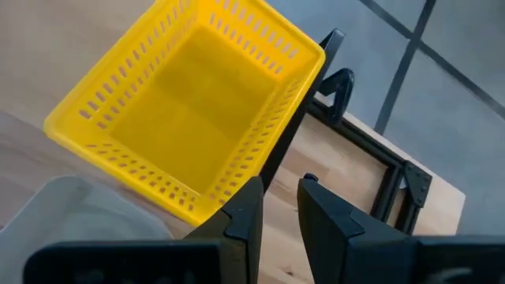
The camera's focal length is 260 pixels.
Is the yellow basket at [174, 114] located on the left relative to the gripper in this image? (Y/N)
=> Y
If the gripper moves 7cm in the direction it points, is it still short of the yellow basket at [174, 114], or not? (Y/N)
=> Y
